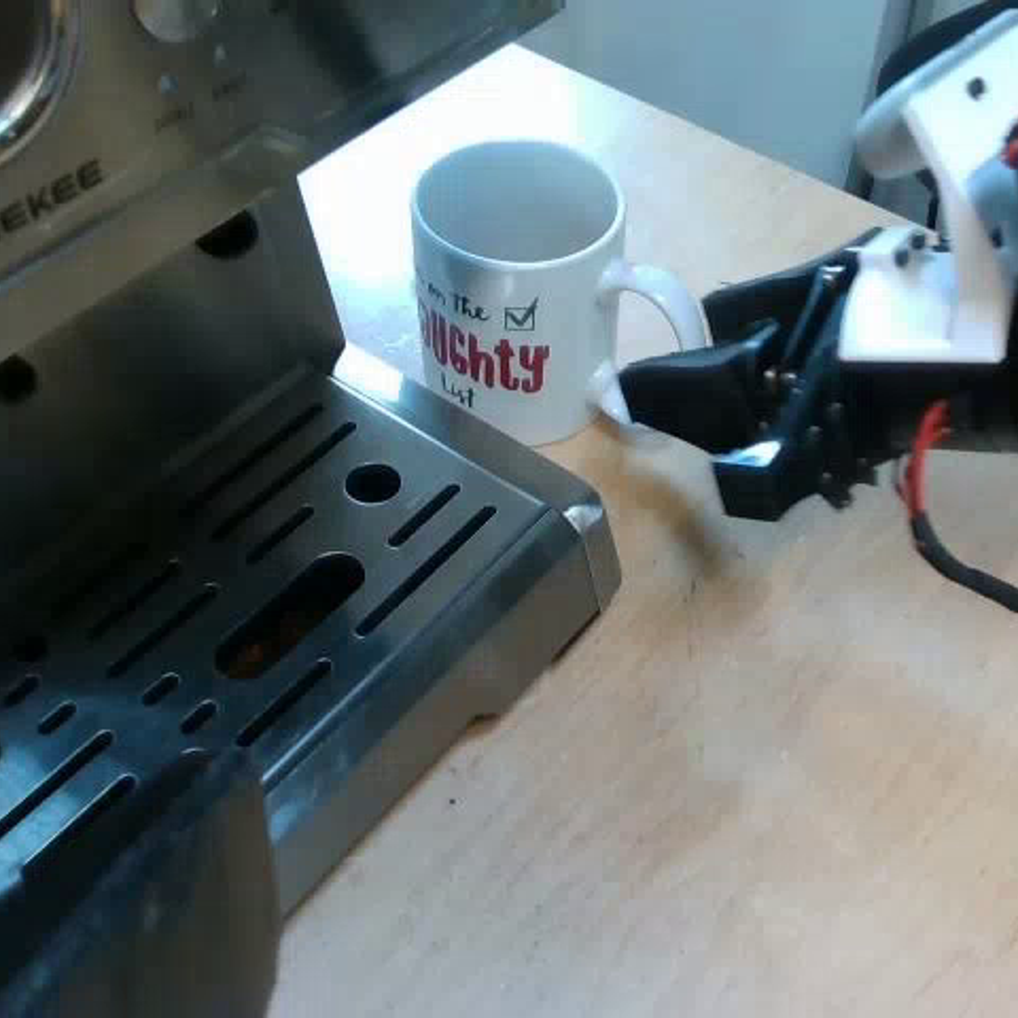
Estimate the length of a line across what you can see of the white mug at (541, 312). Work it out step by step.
Physical span: about 11.9 cm
Edges: (440, 164), (611, 414)
Apparent span = sqrt((611 - 440)^2 + (414 - 164)^2) = 303 px
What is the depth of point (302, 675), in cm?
38.3
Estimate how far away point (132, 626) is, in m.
0.391
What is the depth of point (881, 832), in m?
0.424
